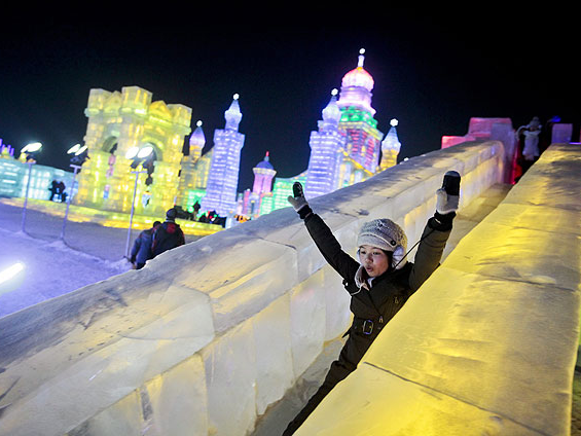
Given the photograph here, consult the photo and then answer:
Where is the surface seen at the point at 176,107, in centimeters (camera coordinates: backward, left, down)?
(-2123, 727, -705)

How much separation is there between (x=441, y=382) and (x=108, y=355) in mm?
1261

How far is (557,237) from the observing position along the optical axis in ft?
6.75

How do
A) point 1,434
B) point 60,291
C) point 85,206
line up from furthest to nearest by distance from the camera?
point 85,206, point 60,291, point 1,434

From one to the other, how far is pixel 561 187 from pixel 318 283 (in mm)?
2750

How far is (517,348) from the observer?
3.71ft

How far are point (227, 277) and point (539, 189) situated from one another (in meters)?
3.28

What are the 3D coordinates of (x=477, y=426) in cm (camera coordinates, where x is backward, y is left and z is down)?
(-89, -51, 56)

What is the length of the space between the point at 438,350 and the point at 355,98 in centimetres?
5556

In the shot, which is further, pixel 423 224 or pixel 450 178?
pixel 423 224

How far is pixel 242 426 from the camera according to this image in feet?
5.68

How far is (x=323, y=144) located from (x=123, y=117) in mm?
16254

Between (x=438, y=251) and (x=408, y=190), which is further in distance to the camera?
(x=408, y=190)

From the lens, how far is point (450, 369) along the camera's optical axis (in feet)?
3.61

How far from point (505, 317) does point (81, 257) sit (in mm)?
7928

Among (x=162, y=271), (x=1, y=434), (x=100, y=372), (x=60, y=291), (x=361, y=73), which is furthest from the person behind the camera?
(x=361, y=73)

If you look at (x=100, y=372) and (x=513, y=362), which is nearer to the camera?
(x=513, y=362)

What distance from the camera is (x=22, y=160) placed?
26.3 meters

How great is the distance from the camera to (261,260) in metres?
2.05

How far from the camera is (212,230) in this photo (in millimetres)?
18891

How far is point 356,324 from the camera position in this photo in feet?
5.92

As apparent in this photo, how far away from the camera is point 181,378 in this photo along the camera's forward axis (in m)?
1.48

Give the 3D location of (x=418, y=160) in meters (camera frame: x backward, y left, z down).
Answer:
(-4.82, -1.87, -0.84)
